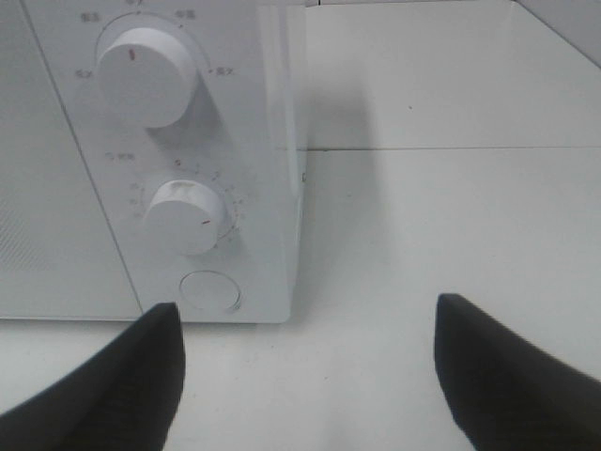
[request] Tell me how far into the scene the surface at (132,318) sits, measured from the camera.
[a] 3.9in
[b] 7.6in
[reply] [a]
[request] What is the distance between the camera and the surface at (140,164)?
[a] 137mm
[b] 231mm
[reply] [b]
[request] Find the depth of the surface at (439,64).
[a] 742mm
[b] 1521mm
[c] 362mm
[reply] [a]
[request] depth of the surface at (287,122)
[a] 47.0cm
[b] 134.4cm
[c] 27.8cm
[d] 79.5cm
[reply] [c]
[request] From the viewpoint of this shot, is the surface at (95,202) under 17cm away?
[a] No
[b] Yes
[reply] [a]
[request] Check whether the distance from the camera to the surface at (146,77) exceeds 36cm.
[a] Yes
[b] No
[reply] [b]
